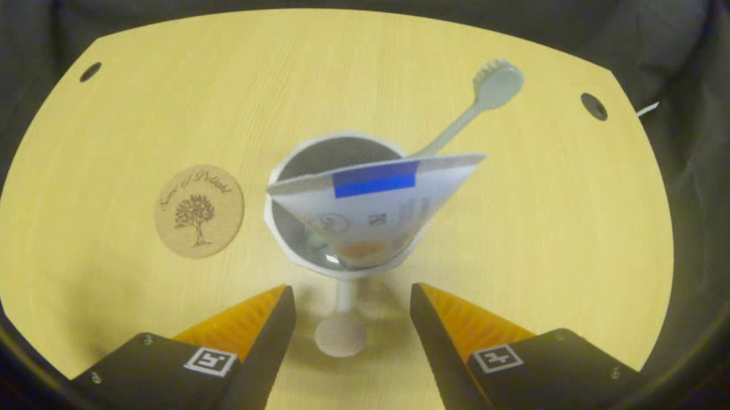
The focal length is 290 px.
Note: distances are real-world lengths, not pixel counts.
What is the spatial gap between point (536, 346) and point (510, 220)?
7.41 inches

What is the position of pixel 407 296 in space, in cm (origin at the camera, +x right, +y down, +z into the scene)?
(3.4, 8.5, 21.4)

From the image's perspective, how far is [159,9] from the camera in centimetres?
34.8

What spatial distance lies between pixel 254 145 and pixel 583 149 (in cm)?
38.6

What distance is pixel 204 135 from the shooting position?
0.813ft

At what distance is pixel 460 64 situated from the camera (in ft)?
1.008

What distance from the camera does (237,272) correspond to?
0.690 ft

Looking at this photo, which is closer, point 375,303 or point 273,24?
point 375,303

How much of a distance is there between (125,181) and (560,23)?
0.746 metres

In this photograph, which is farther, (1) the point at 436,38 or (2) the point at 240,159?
(1) the point at 436,38

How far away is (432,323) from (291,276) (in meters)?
0.128

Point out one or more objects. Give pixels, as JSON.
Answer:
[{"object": "cup", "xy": [328, 260]}]

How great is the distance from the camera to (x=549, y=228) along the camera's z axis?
23.7 centimetres

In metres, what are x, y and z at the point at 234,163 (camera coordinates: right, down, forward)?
(-0.123, -0.042, 0.241)

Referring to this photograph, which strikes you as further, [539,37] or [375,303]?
[539,37]

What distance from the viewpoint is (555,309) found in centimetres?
21.0

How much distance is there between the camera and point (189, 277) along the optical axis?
0.203 m

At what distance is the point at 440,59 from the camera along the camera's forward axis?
308 mm
